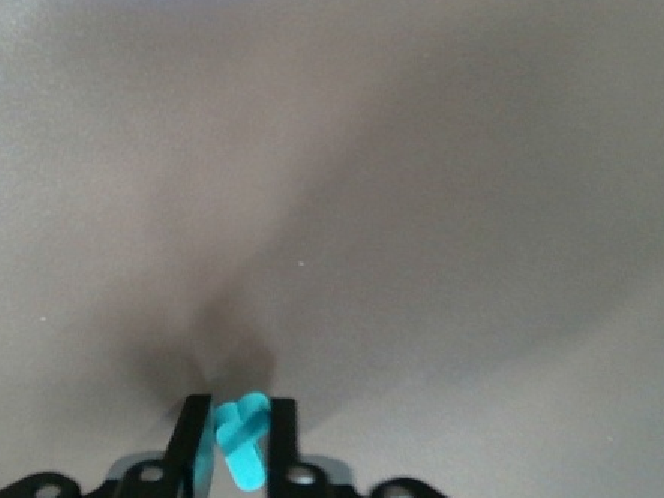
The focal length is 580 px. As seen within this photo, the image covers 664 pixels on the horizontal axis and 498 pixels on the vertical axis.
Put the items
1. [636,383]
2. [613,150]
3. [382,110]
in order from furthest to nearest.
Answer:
[636,383]
[613,150]
[382,110]

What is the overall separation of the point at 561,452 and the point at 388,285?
9.3cm

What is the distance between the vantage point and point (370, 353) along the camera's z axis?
168 millimetres

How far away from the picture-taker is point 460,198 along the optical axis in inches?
6.19

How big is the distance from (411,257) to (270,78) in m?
0.061

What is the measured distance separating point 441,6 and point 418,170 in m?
0.040

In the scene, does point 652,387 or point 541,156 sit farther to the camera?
point 652,387

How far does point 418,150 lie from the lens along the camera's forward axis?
0.489 ft

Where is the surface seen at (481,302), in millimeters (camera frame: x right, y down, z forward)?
(43, 15, 172)

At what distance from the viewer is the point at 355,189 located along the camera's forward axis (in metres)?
0.148

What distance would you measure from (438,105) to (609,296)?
0.084m

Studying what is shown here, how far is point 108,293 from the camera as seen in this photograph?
14.1 centimetres

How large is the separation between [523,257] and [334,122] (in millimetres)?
69

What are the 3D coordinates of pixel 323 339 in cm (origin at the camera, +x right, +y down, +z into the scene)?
(-0.3, 2.5, 16.2)

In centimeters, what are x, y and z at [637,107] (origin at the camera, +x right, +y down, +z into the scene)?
(8.2, -3.8, 16.1)

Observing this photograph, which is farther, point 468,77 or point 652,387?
point 652,387

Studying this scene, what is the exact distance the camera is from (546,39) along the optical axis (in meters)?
0.147

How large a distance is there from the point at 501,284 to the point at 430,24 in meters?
0.076

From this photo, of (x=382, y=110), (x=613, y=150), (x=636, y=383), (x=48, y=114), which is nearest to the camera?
(x=48, y=114)

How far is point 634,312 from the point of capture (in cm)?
18.8

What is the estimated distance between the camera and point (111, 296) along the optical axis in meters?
0.142

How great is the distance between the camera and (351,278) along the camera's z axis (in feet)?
0.517

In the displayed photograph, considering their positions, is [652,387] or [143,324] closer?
[143,324]
